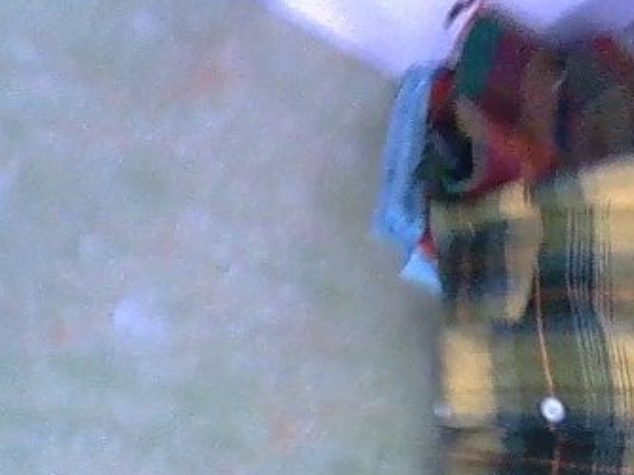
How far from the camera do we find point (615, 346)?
0.422 m

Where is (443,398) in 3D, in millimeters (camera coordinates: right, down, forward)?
(96, 122, 556)

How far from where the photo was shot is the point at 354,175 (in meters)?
0.605

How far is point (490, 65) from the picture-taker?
0.587 m

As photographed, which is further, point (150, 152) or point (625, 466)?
point (150, 152)

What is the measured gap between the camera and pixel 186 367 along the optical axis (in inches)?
17.36

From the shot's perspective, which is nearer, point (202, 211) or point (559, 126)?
point (202, 211)

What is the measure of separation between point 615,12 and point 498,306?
1.031 ft

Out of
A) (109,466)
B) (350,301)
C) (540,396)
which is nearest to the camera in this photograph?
(109,466)

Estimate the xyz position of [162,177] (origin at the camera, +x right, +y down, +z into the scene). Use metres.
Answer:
(-0.099, -0.038, 0.490)

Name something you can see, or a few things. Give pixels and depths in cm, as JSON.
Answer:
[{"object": "hanging yellow shirt", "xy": [593, 417], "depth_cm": 43.1}]

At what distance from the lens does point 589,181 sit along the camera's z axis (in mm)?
457

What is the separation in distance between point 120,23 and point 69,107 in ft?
0.286

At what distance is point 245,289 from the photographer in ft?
1.611

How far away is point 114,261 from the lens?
0.444m

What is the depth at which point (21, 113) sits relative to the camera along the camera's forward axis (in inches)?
17.72

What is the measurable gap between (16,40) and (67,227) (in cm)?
12.5

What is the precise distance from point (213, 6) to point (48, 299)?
0.930ft
